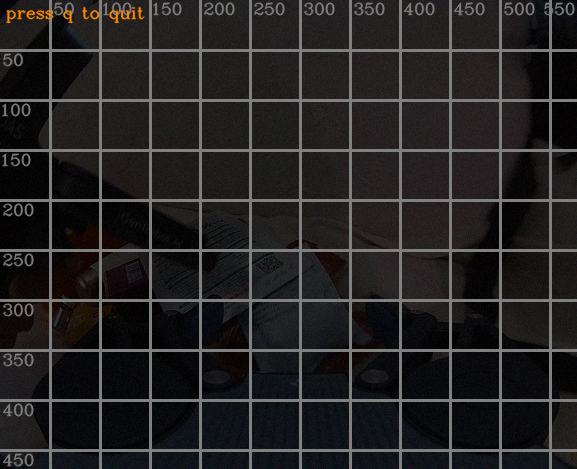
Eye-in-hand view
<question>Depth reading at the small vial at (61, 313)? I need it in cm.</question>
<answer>24.0 centimeters.</answer>
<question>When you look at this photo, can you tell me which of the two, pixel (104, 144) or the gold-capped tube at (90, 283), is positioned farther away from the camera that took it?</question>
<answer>Pixel (104, 144).</answer>
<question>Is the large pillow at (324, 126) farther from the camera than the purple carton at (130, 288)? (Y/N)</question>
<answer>Y.</answer>
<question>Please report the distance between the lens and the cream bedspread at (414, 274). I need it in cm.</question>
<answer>29.2 centimeters.</answer>
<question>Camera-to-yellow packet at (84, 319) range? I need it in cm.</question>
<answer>22.8 centimeters.</answer>
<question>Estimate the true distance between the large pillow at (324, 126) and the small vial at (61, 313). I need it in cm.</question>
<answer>38.4 centimeters.</answer>
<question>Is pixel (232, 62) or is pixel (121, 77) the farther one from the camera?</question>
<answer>Pixel (121, 77).</answer>
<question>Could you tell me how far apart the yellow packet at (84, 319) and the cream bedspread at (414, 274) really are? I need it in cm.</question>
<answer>37.0 centimeters.</answer>
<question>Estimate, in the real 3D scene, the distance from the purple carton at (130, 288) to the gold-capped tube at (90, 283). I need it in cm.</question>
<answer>6.4 centimeters.</answer>
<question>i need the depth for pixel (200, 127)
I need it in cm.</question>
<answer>34.4 centimeters.</answer>
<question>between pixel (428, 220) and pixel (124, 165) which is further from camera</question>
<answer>Pixel (124, 165).</answer>
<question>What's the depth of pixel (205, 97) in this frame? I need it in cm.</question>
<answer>32.4 centimeters.</answer>
